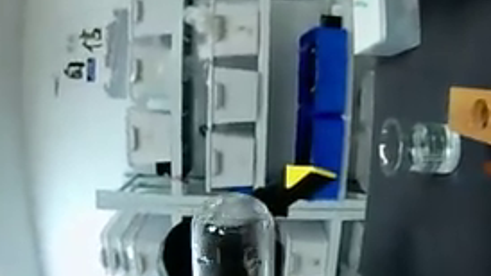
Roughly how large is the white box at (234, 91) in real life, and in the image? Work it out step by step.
Physical size ≈ 25.3 cm
Edge pixels: (234, 69), (234, 122)
Apparent size = 122 - 69 = 53 px
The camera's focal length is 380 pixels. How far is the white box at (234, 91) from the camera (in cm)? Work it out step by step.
Depth = focal length · physical size / apparent size = 380 · 25.3 / 53 = 181.4 cm
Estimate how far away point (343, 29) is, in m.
1.76
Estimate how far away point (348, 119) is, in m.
1.75
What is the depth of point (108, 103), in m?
2.40
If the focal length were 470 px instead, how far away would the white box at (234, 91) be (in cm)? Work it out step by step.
Depth = focal length · physical size / apparent size = 470 · 25.3 / 53 = 224.4 cm
